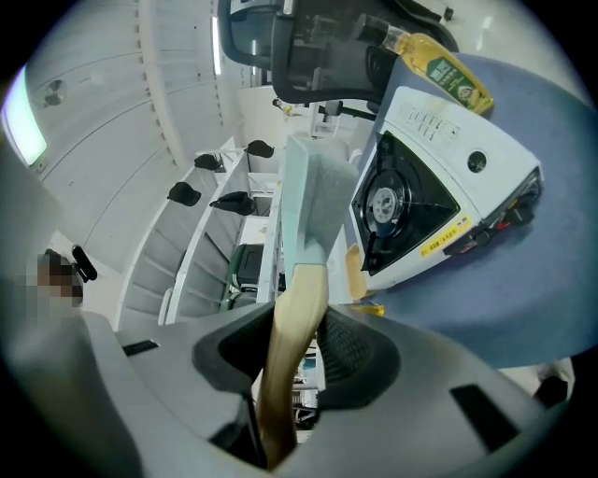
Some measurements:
**Question:** Which of the spot at pixel (314, 200) and the spot at pixel (355, 221) is at the greater distance from the camera?
**Answer:** spot at pixel (355, 221)

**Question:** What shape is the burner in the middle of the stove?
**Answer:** The burner is round.

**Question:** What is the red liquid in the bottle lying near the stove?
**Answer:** The liquid in the bottle is yellow, not red, and it looks like cooking oil.

**Question:** Camera-to-spot at pixel (228, 219) range, in centimeters? No need to be exact. Just the number.
**Answer:** 112

**Question:** how about the spot at pixel (198, 285), is it farther than 30 centimetres from the camera
(yes/no)
**Answer:** yes

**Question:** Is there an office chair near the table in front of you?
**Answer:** Yes, there is.

**Question:** Range to the spot at pixel (412, 253), in centimeters? No need to be exact. Just the number.
**Answer:** 17

